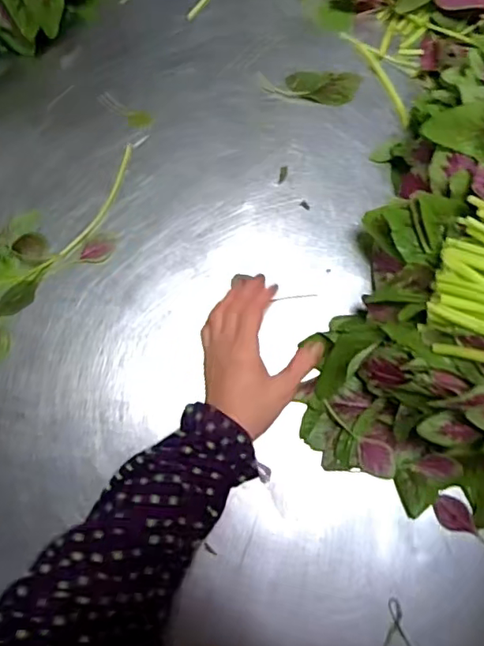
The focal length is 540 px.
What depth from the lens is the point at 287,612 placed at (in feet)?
1.648

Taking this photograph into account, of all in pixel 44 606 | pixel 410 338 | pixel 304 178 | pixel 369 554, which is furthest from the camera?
pixel 304 178

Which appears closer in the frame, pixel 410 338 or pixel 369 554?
pixel 410 338

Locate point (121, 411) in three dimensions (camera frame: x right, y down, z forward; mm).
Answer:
(-113, 78, 525)

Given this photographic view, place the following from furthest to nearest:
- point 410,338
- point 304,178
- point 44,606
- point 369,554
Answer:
point 304,178
point 369,554
point 410,338
point 44,606

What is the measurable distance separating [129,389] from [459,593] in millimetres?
340

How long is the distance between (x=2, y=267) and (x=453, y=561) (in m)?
0.504

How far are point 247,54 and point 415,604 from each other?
0.572 m

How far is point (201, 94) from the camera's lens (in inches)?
22.90

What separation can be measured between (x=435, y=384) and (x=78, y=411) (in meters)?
0.319

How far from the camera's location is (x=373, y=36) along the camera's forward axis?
0.608 meters

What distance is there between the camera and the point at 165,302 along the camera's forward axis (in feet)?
1.786

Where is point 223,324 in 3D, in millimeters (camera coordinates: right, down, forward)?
(-16, -2, 487)

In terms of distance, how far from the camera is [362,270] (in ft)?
1.805

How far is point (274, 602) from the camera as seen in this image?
50.3cm

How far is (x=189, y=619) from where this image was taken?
0.494 meters

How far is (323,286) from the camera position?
545 millimetres

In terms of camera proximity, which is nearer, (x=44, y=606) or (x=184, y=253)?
(x=44, y=606)

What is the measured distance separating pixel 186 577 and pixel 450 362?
28.8 centimetres

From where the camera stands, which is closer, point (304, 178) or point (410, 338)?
point (410, 338)

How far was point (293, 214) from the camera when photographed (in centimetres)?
55.7

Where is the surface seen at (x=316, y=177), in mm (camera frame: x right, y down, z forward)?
(80, -159, 560)

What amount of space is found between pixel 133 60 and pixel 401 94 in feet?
1.032
